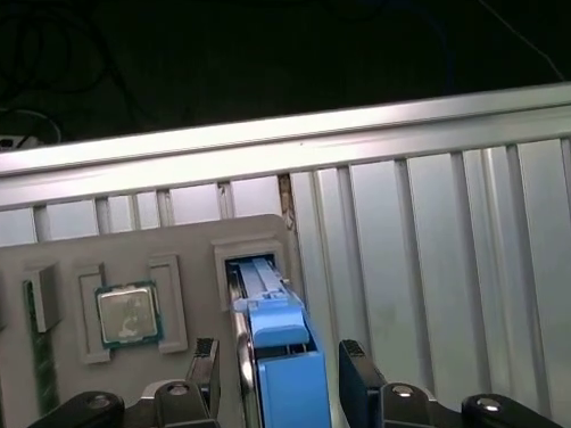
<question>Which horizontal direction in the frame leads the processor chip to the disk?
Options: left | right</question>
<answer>right</answer>
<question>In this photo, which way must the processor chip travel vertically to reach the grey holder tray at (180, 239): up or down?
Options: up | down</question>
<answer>up</answer>
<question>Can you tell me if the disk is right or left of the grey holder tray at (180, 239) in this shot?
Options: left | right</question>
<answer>right</answer>
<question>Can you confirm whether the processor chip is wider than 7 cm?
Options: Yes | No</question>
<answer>No</answer>
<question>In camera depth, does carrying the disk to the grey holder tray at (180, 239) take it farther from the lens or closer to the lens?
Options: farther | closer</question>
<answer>farther</answer>
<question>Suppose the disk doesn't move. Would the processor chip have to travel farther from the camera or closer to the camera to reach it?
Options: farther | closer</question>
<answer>closer</answer>
